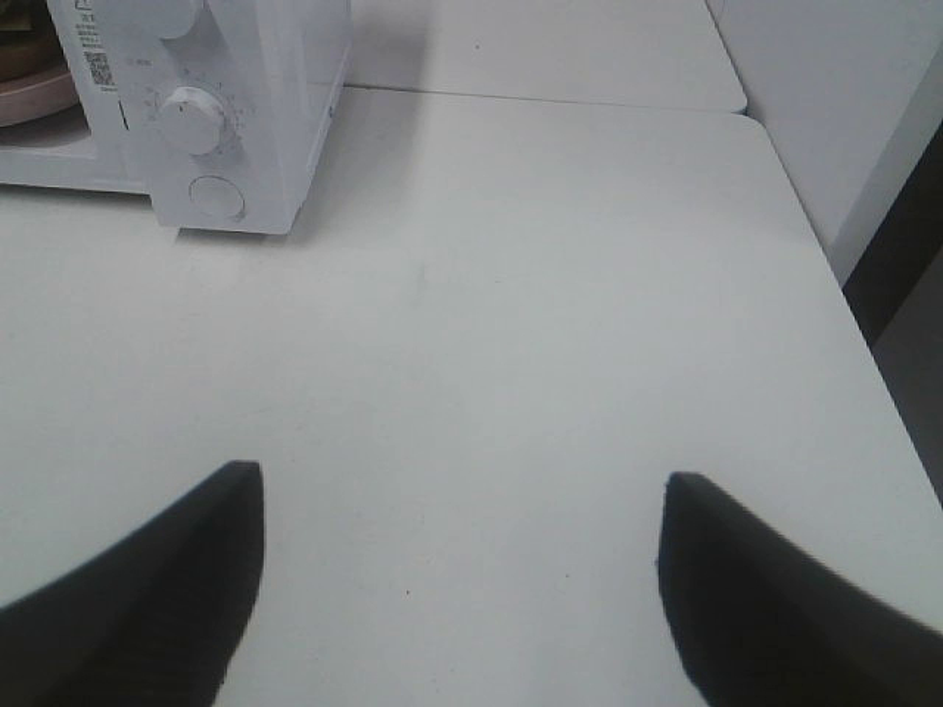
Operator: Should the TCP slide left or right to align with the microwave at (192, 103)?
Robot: left
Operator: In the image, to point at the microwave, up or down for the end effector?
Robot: up
